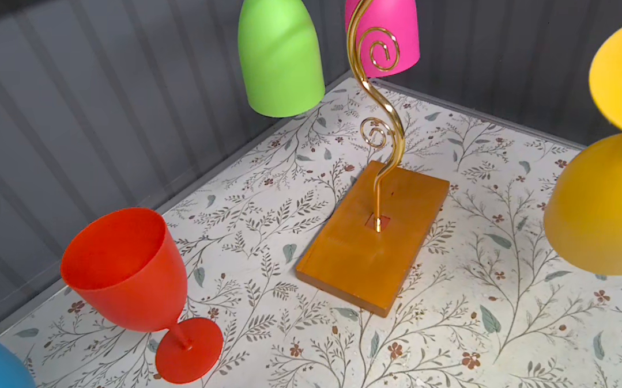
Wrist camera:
The point at x=12, y=56 has a depth from the camera of 44.5 centimeters.
The camera is separated from the point at x=52, y=220 by 53.0 centimeters.
The estimated depth of the point at x=92, y=327 from the camera is 46.8 centimeters.
In camera coordinates, the point at x=70, y=56 has a depth of 48.3 centimeters.
The estimated distance from the point at x=92, y=327 to the point at x=70, y=56 is 30.1 centimeters.
In this photo, of the point at x=208, y=9 and the point at x=519, y=226, the more distant one is the point at x=208, y=9.
